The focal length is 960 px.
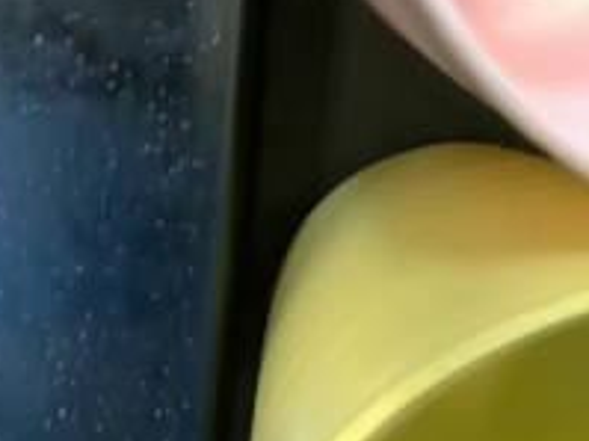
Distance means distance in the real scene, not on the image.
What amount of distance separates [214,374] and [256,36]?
2.34 inches

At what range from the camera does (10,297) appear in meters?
0.161

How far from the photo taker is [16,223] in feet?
0.522

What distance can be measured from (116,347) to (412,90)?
0.068m

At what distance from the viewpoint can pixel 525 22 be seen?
0.160 metres

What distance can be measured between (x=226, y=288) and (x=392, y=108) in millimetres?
42

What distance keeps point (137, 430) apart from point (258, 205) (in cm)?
4.7

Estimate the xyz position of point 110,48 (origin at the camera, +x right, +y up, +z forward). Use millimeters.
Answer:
(-30, 28, 156)

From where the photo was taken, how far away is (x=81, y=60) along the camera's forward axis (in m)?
0.156

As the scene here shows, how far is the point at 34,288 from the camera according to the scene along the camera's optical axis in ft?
0.531

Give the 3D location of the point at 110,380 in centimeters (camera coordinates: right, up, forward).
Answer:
(-3.3, -2.9, 16.8)

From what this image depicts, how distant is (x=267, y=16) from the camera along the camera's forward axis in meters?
0.161

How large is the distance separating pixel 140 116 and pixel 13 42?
0.93 inches

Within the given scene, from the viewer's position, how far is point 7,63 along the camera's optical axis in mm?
153

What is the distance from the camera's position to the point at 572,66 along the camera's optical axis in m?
0.152

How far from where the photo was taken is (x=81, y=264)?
0.534 feet

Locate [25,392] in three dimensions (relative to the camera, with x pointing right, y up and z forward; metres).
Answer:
(-0.048, -0.031, 0.165)
